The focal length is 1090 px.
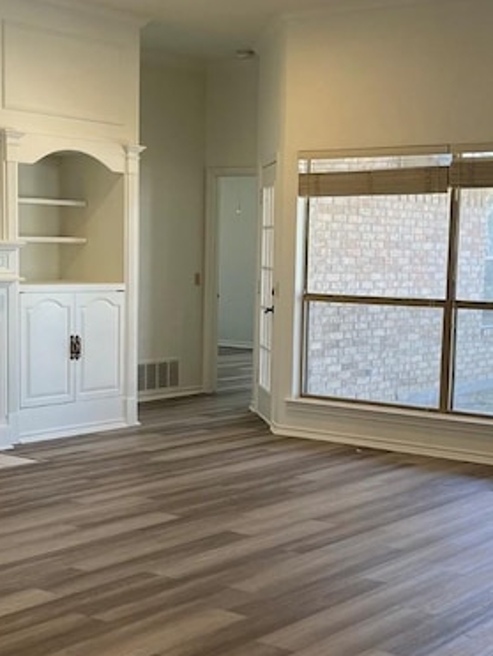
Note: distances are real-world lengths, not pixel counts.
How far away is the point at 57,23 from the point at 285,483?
3.53 meters

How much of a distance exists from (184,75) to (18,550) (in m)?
5.98

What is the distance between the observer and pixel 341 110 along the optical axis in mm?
7628

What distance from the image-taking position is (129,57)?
26.5 ft

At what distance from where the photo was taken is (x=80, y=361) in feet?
25.7

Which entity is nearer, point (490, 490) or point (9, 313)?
point (490, 490)

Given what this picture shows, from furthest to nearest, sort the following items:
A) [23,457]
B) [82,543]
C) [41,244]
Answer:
[41,244], [23,457], [82,543]

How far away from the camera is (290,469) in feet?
21.9

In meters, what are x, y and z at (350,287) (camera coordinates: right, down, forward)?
(0.74, -0.28, 7.76)

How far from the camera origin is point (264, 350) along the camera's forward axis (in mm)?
8778

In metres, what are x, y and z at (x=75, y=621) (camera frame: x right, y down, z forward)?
(-0.62, 1.06, 3.88)

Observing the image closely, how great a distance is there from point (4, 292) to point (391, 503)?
297 cm

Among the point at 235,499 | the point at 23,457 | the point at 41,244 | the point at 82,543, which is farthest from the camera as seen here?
the point at 41,244

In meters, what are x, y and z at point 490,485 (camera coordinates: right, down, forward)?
(1.43, 0.93, 6.32)

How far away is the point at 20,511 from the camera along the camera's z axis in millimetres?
5525

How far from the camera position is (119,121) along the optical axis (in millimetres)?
8016

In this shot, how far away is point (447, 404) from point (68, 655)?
4.21 meters

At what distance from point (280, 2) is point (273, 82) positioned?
80cm

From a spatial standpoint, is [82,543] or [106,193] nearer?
[82,543]

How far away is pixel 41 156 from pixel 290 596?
14.1 ft

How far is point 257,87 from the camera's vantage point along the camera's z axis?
9614mm

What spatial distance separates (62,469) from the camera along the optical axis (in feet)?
21.6
